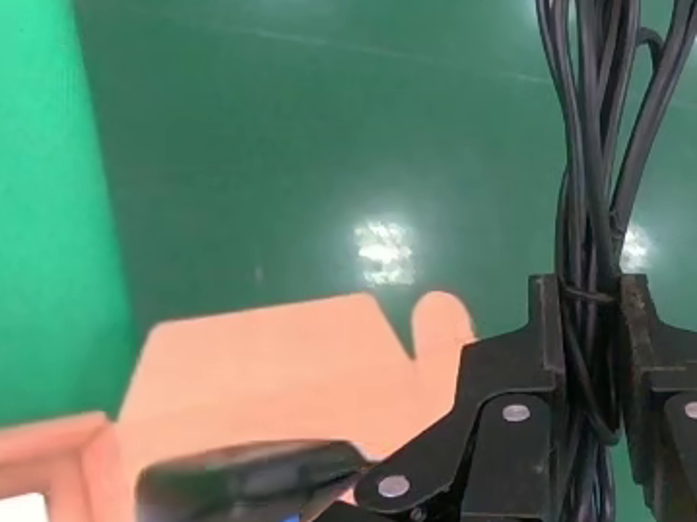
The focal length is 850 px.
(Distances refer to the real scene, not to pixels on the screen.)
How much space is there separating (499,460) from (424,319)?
0.506m

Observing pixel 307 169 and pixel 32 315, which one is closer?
pixel 32 315

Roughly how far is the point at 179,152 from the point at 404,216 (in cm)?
16.8

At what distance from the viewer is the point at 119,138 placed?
0.581 meters

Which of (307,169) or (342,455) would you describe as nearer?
(342,455)

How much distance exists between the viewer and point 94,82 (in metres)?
0.587

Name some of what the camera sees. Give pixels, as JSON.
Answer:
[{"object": "mouse cord", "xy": [604, 76]}]

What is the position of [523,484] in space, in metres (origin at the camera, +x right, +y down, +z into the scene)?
(0.020, 0.026, 0.096)

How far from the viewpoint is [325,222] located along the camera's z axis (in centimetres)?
62.4

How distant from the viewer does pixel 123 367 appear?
1.703 ft

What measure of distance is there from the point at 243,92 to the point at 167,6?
76 millimetres

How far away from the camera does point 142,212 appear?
567mm

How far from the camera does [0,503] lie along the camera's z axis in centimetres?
46.3

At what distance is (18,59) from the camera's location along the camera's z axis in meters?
0.568

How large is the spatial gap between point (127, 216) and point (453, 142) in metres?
0.283

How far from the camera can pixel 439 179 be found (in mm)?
696

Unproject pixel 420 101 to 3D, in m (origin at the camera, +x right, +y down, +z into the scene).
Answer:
(0.063, -0.134, 0.724)
